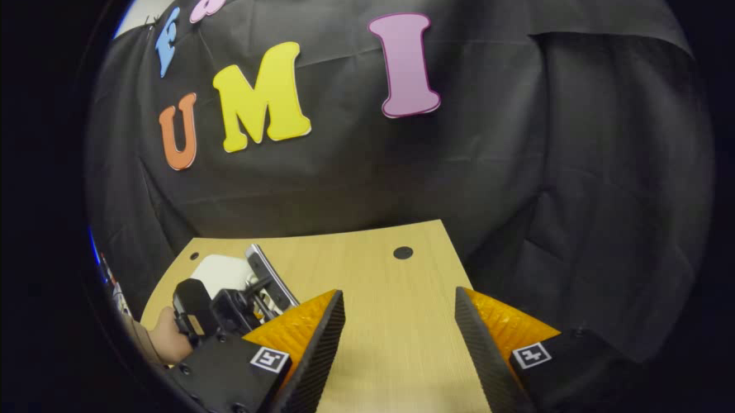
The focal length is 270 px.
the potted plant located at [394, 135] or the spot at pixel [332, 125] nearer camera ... not found
